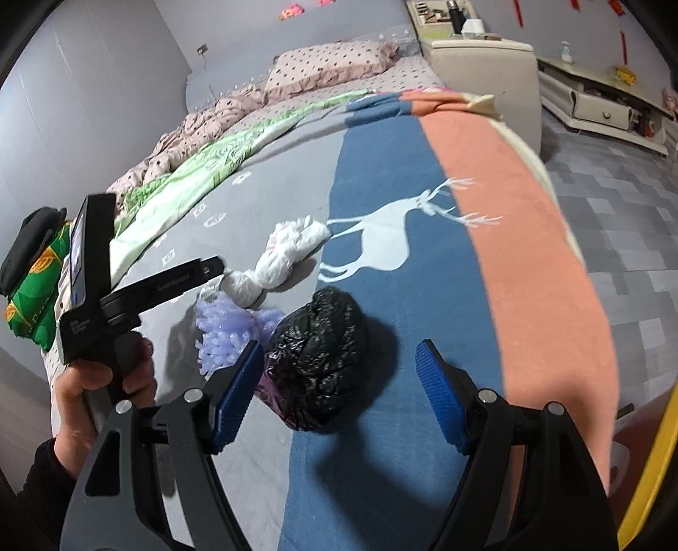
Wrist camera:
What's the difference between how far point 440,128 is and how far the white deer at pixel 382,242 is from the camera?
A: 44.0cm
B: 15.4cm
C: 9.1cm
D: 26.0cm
C
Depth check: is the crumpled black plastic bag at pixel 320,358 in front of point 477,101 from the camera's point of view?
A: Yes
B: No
A
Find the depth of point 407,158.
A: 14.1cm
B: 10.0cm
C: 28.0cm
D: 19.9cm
C
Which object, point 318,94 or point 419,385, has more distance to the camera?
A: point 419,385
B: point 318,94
B
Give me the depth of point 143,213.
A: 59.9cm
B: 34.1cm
A
